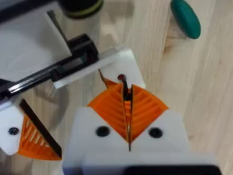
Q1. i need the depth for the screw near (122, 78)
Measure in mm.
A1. 214

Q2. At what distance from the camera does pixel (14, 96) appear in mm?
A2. 208

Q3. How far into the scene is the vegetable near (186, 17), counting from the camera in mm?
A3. 355

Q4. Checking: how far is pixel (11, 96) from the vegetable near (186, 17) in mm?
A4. 318

